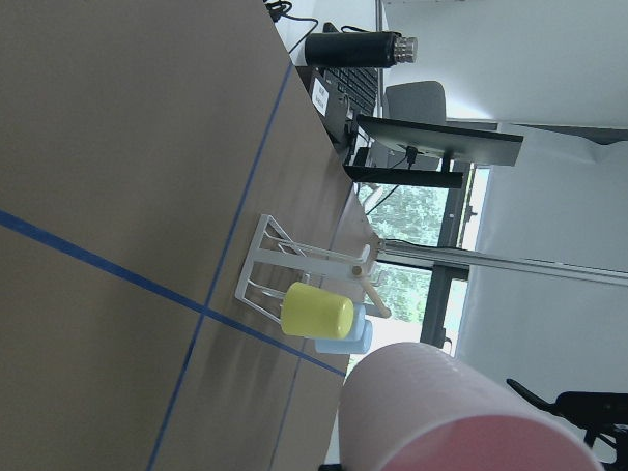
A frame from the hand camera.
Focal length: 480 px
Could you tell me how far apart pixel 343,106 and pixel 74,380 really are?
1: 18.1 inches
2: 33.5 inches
2
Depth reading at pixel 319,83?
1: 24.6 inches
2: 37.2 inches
2
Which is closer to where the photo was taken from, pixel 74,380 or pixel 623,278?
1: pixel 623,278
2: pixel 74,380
2
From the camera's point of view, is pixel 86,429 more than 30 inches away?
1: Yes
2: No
2
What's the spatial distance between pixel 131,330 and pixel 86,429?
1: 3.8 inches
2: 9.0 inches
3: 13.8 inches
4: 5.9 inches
1
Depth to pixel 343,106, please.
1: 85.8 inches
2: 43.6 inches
2
